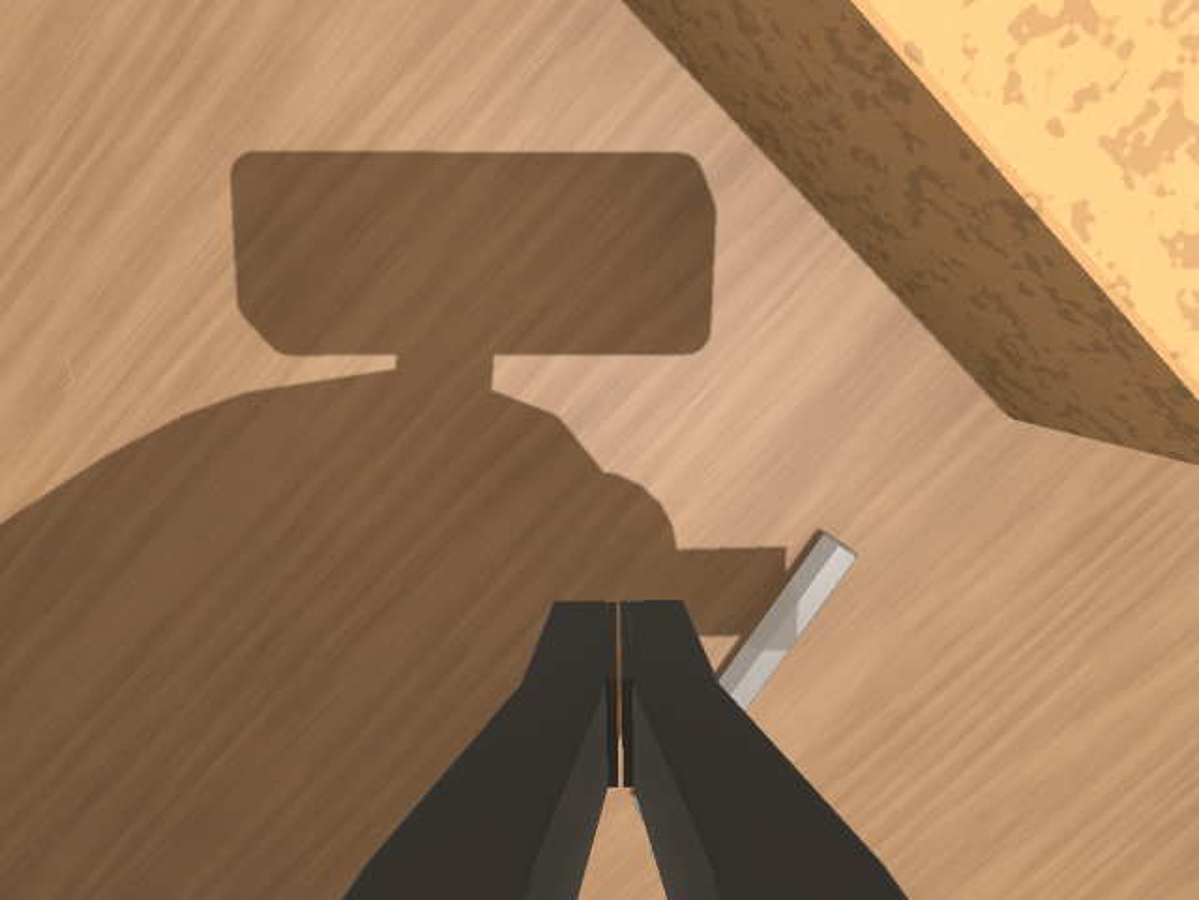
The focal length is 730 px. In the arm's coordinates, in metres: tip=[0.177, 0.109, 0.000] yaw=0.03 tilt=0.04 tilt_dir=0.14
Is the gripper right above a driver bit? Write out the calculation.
Driver bit: pixel (785, 621)
Where the gripper would land: (611, 583)
Gap right in the picture ≈ 0.032 m
Gap up in the picture ≈ -0.006 m
Picture right, in the arm's axes = (cos(yaw), sin(yaw)) = (cos(0.03), sin(0.03)) = (1.000, 0.030)
Picture up, in the arm's axes = (-sin(yaw), cos(yaw)) = (-0.030, 1.000)
Move = gap right × picture right + gap up × picture up = 0.032 × (1.000, 0.030) + (-0.006) × (-0.030, 1.000) = (0.032, -0.005) m
New position = tip + move = (0.177, 0.109) + (0.032, -0.005) = (0.209, 0.104) m
Length of the move = √(0.032² + (-0.005)²) = 0.032 m
Lined up (within 0.02 m)? 0.032 ≥ 0.02, so no
